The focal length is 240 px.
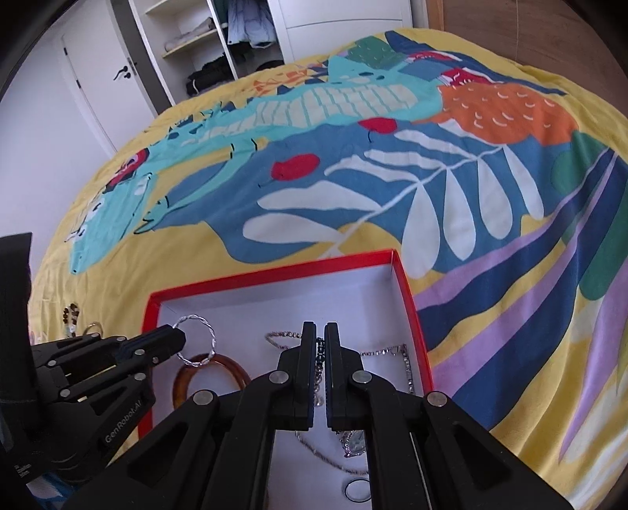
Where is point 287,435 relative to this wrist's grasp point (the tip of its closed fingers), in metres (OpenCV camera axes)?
(-0.023, 0.078, 0.007)

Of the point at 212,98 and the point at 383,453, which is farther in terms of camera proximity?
the point at 212,98

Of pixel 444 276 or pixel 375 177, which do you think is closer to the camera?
pixel 444 276

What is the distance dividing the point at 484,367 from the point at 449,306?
5.2 cm

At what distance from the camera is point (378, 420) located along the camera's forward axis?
0.189 ft

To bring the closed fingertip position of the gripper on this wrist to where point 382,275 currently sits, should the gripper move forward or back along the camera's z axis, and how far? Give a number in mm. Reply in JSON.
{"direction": "forward", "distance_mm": 38}

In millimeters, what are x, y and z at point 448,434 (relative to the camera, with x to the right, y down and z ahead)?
(36, 47, 49)

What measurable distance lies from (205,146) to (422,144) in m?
0.378

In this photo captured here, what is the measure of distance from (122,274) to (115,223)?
17.5 centimetres

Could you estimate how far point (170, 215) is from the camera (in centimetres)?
28.7

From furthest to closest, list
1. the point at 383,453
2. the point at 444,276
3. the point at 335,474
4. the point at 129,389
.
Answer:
the point at 444,276, the point at 335,474, the point at 129,389, the point at 383,453

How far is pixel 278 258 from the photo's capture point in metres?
0.210

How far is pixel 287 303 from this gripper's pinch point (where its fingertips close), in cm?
6.2

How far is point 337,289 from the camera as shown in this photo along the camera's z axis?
18.1 cm

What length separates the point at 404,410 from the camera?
6.7cm

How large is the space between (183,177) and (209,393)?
38.7 centimetres

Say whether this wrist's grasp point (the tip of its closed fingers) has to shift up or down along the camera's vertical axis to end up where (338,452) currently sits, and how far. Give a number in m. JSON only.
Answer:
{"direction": "down", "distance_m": 0.085}

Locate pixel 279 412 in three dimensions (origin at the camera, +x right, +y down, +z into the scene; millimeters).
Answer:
(-13, 46, 66)

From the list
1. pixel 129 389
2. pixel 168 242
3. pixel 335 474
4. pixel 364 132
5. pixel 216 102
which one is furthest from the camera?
pixel 216 102

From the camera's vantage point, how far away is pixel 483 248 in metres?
0.169

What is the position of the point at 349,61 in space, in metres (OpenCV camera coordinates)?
(0.096, -0.648, 0.552)

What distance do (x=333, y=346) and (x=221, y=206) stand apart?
232mm

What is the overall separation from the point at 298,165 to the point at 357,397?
27.0cm

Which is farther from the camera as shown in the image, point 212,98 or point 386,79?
point 212,98

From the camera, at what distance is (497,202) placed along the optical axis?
0.610 feet

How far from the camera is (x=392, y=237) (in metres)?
0.196

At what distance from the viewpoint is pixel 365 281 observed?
173mm
